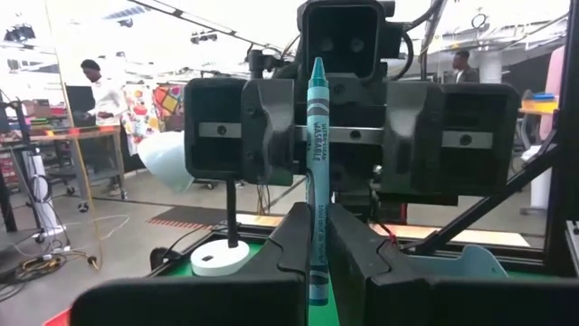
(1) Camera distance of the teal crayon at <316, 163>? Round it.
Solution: 0.1 m
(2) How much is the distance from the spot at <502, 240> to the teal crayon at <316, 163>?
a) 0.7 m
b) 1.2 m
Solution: a
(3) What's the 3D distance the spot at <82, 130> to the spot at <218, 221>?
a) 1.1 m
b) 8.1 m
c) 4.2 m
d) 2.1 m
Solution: d
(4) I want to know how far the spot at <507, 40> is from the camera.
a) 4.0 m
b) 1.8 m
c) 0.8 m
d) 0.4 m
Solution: a
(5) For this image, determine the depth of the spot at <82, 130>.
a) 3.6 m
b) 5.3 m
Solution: a
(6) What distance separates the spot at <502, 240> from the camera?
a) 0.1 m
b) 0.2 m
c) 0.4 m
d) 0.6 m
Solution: d
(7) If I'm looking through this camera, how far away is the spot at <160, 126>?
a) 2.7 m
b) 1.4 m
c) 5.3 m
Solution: c
